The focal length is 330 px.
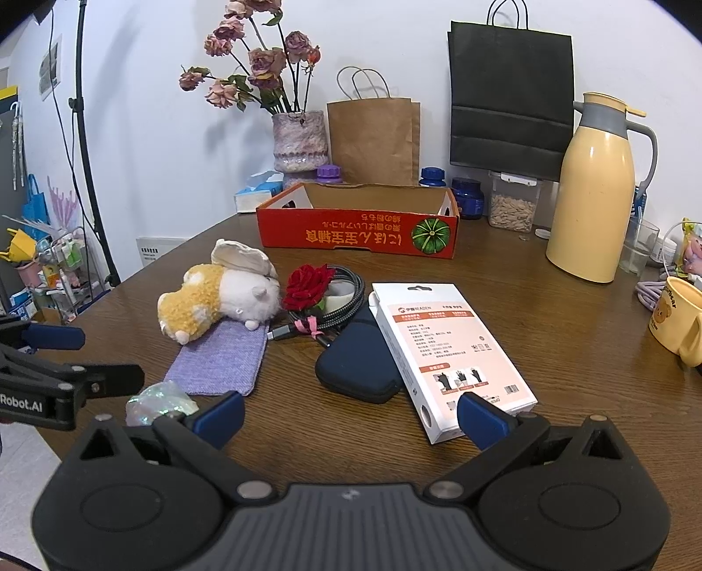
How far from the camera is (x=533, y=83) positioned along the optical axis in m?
0.425

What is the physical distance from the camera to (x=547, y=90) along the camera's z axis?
1.374 ft

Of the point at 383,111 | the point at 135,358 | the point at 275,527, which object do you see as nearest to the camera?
the point at 275,527

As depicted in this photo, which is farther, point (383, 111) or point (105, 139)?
point (105, 139)

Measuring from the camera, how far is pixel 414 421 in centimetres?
24.0

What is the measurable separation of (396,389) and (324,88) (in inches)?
29.69

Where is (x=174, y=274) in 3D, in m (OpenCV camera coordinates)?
(-0.294, -0.072, 0.480)

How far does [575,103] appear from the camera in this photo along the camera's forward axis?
1.143 ft

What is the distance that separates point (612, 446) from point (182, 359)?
0.336m

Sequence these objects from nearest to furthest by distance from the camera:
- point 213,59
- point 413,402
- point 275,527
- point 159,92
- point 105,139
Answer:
point 275,527 → point 413,402 → point 213,59 → point 159,92 → point 105,139

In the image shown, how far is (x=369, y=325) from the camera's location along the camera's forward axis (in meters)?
0.298

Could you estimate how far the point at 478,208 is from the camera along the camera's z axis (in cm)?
64.4

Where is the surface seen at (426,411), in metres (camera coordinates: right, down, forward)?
(0.051, 0.064, 0.213)

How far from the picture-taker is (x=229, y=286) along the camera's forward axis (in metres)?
0.322

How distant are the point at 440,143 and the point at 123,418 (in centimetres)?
77.4

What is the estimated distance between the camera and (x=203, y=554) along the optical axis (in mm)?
36

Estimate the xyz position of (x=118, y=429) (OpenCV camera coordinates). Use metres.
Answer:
(-0.062, 0.029, 0.066)

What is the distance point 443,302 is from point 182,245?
54.2cm

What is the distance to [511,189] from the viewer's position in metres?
0.567

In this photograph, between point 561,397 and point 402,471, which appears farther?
point 561,397

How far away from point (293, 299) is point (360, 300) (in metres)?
0.068

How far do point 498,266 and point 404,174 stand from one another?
32.6 cm

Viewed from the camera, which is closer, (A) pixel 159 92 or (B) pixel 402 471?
(B) pixel 402 471
